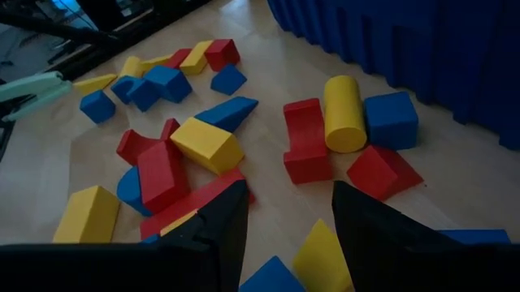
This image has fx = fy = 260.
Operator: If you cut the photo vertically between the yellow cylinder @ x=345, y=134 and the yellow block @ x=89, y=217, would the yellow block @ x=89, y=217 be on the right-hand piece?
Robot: no
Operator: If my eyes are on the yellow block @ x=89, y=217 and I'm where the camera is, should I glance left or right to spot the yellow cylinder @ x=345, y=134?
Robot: right
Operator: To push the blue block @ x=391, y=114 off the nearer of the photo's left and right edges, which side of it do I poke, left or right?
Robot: left
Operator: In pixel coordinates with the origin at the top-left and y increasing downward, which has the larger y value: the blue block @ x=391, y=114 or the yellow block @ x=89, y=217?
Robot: the yellow block
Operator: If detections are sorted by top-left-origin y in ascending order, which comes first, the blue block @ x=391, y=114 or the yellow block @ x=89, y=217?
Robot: the blue block
